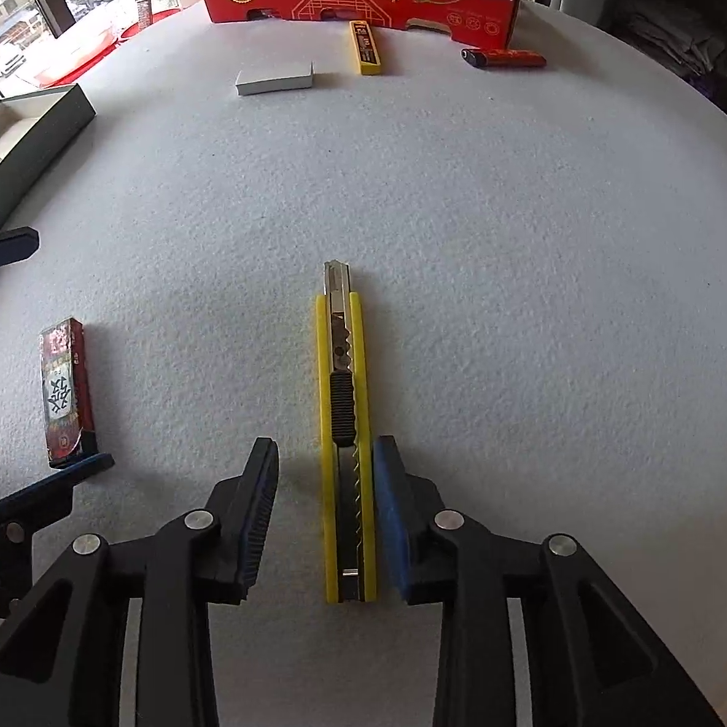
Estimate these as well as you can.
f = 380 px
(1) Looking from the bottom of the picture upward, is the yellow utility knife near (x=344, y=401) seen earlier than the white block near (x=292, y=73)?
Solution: yes
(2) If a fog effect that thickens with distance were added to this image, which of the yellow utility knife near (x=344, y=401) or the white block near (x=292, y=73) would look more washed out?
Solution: the white block
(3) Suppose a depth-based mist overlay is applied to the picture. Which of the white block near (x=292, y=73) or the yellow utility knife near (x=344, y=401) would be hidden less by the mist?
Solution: the yellow utility knife
